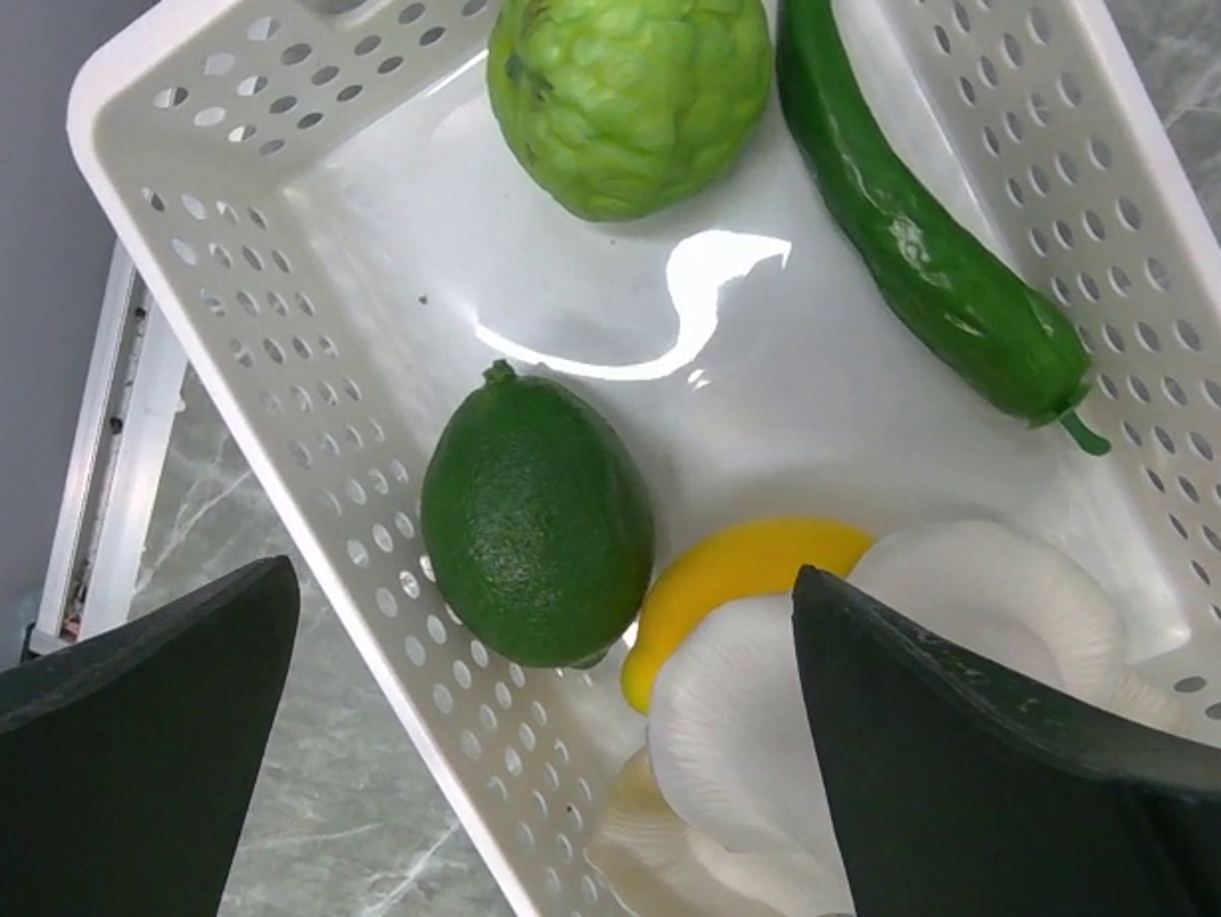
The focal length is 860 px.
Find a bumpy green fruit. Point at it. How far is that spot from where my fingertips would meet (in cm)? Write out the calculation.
Where the fingertips would meet: at (543, 584), depth: about 14.9 cm
Bumpy green fruit: at (631, 80), depth: about 19.6 cm
Ahead = object depth - fingertip depth = 19.6 - 14.9 = 4.7 cm
Right of the fingertips: about 1.8 cm
Down from the fingertips: about -11.0 cm
Total distance = sqrt(ahead^2 + right^2 + down^2) = sqrt(4.7^2 + 1.8^2 + (-11.0)^2) = 12.1 cm
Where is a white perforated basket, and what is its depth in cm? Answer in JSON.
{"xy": [360, 259], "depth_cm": 28.0}
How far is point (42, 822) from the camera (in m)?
0.079
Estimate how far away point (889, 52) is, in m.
0.248
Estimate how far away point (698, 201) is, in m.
0.261
